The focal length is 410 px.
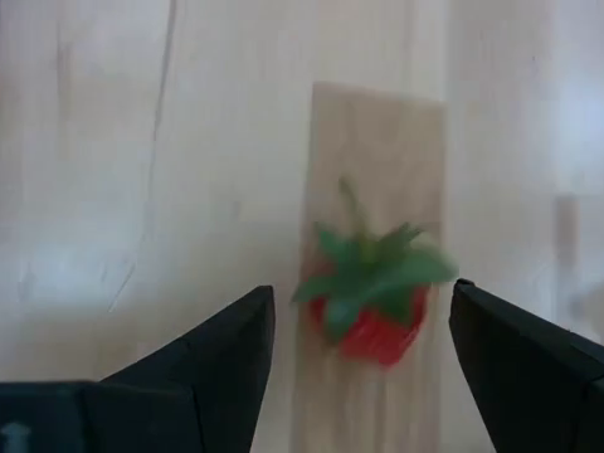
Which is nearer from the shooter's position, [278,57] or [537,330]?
[537,330]

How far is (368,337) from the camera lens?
0.098m

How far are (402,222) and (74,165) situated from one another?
0.096 meters

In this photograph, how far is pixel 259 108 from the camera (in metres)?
0.124

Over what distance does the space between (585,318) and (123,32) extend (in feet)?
0.578

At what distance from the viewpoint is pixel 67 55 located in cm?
11.5

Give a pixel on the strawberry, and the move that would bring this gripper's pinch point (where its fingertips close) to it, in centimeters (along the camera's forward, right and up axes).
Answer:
(371, 302), offset (-1.3, 0.1, 0.2)

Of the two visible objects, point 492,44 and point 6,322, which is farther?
point 492,44

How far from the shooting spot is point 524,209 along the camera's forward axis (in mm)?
138

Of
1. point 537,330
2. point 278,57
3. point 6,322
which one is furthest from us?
point 278,57

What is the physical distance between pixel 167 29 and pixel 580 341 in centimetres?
12.9

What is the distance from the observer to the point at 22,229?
108 millimetres

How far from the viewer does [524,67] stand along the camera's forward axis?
145mm

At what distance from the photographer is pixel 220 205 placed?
0.118m

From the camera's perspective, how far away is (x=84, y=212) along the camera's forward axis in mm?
111

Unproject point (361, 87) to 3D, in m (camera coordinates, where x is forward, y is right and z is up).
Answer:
(0.131, 0.019, 0.045)

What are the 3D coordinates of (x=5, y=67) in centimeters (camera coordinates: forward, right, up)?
(11.2, -7.9, 4.2)

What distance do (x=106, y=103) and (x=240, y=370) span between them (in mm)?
84
